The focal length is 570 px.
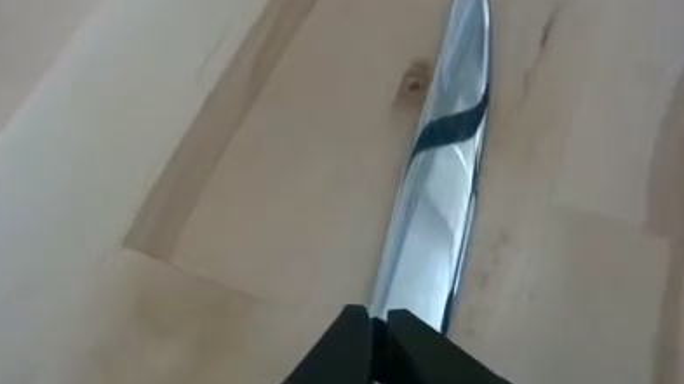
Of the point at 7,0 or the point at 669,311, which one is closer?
the point at 669,311

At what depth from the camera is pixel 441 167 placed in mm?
113

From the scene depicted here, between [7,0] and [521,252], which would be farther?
[7,0]

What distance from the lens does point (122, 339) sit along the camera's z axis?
100mm

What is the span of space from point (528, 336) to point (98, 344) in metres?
0.078

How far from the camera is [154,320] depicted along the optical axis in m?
0.101

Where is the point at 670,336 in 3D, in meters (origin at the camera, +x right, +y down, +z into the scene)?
(0.060, 0.026, 0.102)

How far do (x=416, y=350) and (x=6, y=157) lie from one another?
3.64 inches

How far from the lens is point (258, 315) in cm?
10.2

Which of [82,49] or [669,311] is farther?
[82,49]

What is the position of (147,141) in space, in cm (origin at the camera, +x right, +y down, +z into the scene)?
(-4.1, -1.0, 11.8)

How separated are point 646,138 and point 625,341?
44 millimetres

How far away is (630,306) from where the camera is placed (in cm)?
10.4

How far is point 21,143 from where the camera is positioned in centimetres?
11.7

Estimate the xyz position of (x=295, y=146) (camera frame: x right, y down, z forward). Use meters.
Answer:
(-0.010, -0.009, 0.118)

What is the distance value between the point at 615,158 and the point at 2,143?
0.419 ft

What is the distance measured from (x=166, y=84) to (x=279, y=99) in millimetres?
25

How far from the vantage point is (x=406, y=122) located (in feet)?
0.396

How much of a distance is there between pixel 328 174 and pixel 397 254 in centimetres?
2.2

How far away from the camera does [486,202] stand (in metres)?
0.113

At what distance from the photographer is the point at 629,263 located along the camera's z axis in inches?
4.25
